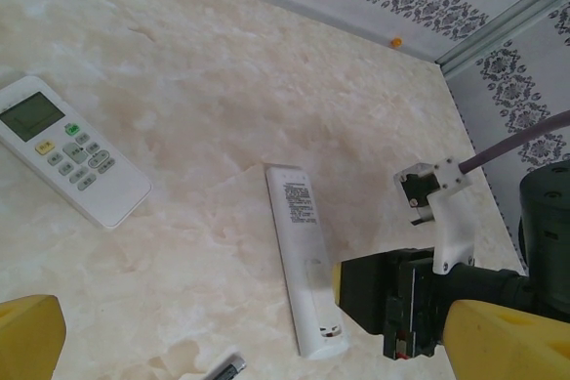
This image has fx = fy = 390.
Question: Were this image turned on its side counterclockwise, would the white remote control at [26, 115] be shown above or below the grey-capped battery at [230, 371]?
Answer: below

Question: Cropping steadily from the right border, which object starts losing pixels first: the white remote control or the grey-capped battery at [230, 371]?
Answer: the grey-capped battery

